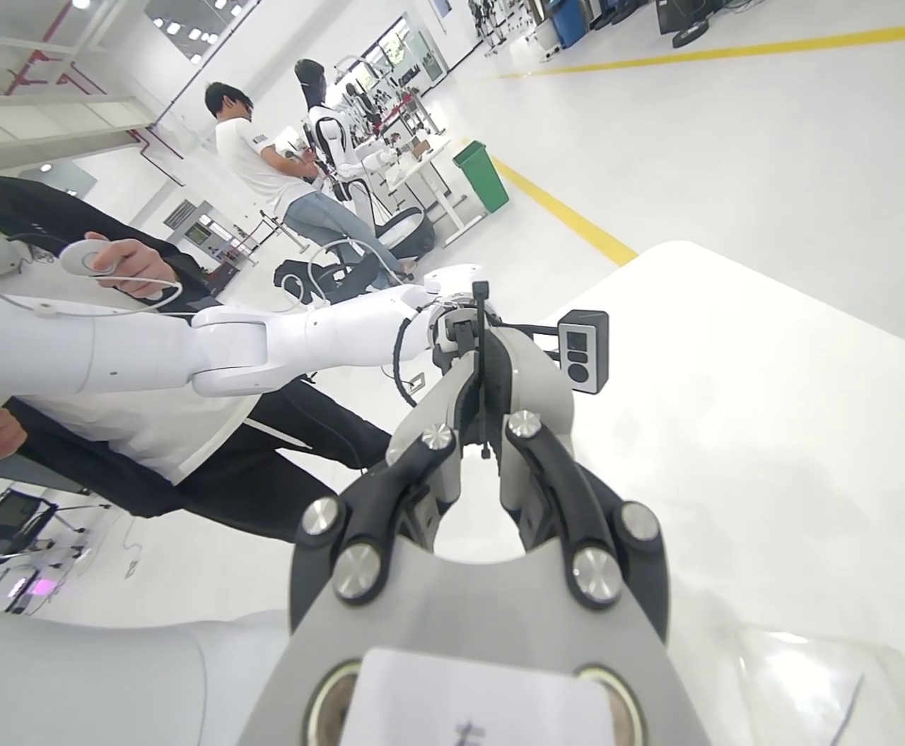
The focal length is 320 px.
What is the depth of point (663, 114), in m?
2.158
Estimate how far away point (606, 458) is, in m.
0.408
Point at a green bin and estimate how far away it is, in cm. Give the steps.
Position in the image: (476, 164)
Edge pixels: (465, 147), (504, 204)
Apparent size = √((504 - 465)² + (204 - 147)²) = 69 px
Physical size ≈ 53.0 cm
Depth = focal length × physical size / apparent size = 320 × 53.0 / 69 = 245.8 cm
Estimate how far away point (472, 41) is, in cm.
585.6
